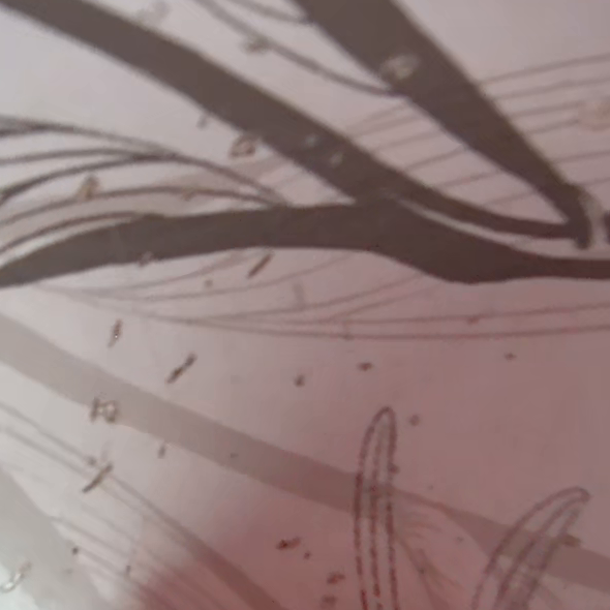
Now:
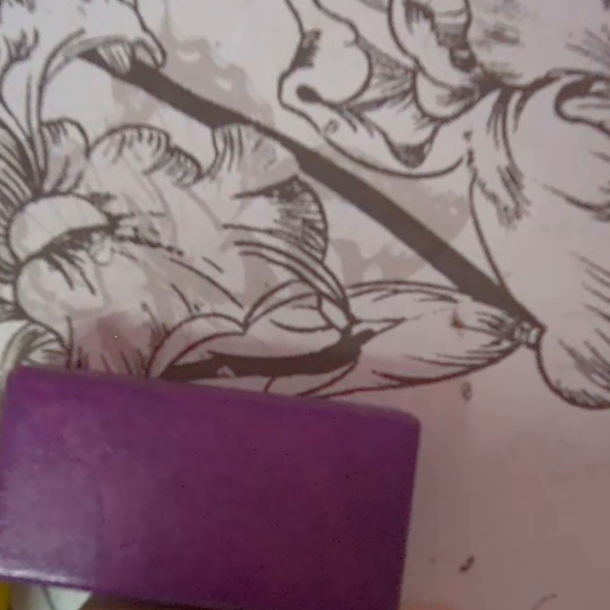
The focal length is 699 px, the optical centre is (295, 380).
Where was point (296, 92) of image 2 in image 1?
out of view
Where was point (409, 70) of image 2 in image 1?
out of view
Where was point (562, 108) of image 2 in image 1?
out of view
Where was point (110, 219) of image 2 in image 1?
out of view
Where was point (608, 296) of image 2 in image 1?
out of view
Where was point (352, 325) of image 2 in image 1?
out of view
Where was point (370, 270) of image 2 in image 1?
out of view
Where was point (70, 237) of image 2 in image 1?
out of view
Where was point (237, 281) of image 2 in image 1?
out of view
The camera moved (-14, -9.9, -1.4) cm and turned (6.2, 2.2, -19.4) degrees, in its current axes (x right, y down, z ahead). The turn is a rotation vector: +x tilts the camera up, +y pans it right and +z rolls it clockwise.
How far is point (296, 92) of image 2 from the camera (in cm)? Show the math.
In image 1: out of view, so can't triangulate
Estimated depth ≈ 11.2 cm
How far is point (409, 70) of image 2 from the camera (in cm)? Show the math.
In image 1: out of view, so can't triangulate
Estimated depth ≈ 11.2 cm
